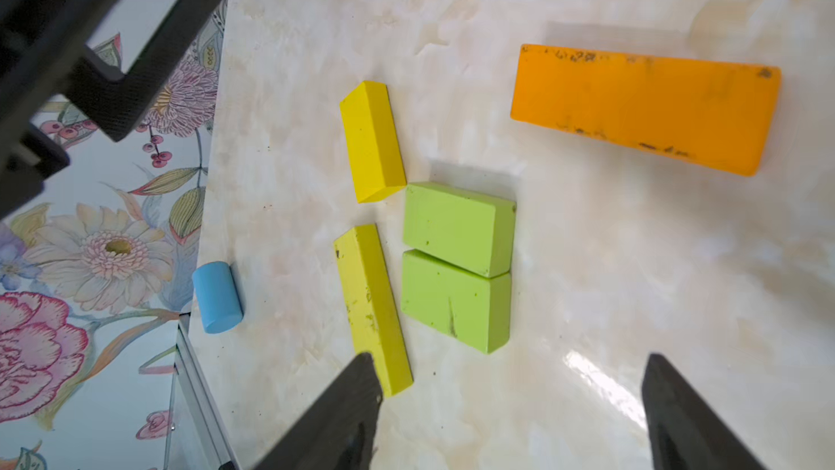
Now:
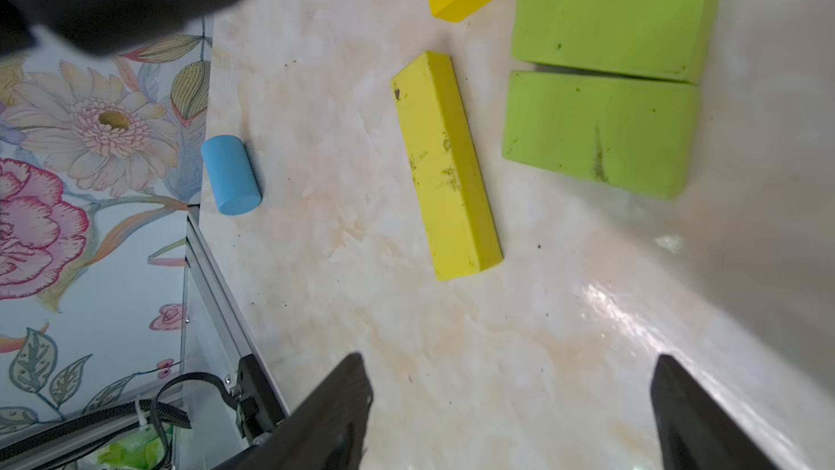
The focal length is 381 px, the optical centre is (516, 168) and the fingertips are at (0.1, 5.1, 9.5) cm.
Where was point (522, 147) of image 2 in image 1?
[411, 307]
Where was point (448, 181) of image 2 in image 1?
[370, 324]
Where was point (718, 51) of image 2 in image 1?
[518, 250]
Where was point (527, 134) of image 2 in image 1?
[413, 298]
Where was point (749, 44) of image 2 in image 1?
[533, 248]
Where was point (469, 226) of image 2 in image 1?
[384, 360]
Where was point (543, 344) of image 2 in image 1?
[440, 451]
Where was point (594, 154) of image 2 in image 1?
[449, 318]
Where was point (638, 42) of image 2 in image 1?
[465, 249]
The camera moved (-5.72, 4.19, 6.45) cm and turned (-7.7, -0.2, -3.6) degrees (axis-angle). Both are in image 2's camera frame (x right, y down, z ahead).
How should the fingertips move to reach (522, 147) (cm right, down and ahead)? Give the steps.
Match in image 1: (411, 307)
Lens distortion: small
Corrected for the turn = (411, 307) rotated by (7.7, 0.2, 3.6) degrees = (410, 245)
Disparity in x = 410 - 522 = -112 px
Pixels from centre = 410 - 516 = -106 px
Depth = (focal length · move right - pixels from centre · move ahead) / disparity = (381 · (-5.72) - (-106) · 6.45) / (-112) = (-2179.32 - (-683.7)) / (-112) = -1495.62 / (-112) = 13.4 cm
Right of the camera = (x - centre x) · depth / focal length = (522 - 516) · 13.4 / 381 = 0.2 cm
Down from the camera = (y - centre y) · depth / focal length = (147 - 168) · 13.4 / 381 = -0.7 cm
Offset = (right, down, depth) - fingertips = (0.2, -0.7, 13.4) - (0.1, 5.1, 9.5) = (0.1, -5.8, 3.9) cm
Between the fingers? no
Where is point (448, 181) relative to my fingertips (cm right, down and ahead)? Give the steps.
Match in image 1: (370, 324)
Lens distortion: small
Corrected for the turn = (370, 324) rotated by (7.7, 0.2, 3.6) degrees = (370, 258)
Disparity in x = 370 - 448 = -78 px
Pixels from centre = 370 - 516 = -146 px
Depth = (focal length · move right - pixels from centre · move ahead) / disparity = (381 · (-5.72) - (-146) · 6.45) / (-78) = (-2179.32 - (-941.7)) / (-78) = -1237.62 / (-78) = 15.9 cm
Right of the camera = (x - centre x) · depth / focal length = (448 - 516) · 15.9 / 381 = -2.8 cm
Down from the camera = (y - centre y) · depth / focal length = (181 - 168) · 15.9 / 381 = 0.5 cm
Offset = (right, down, depth) - fingertips = (-2.8, 0.5, 15.9) - (0.1, 5.1, 9.5) = (-2.9, -4.6, 6.4) cm
Between the fingers? no
